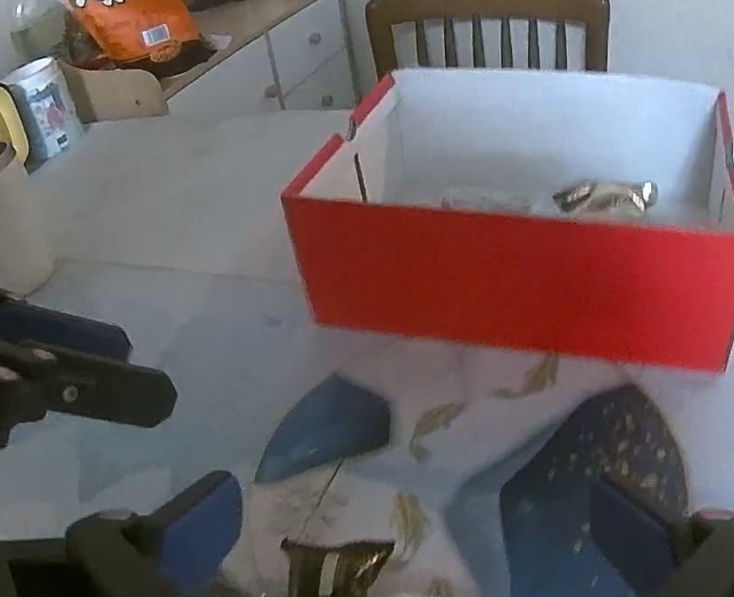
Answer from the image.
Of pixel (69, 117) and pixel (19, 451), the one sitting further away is pixel (69, 117).
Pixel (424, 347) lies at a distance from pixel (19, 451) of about 303 millimetres.
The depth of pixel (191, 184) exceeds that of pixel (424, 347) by 254 millimetres.
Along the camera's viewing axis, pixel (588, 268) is 356 millimetres out.
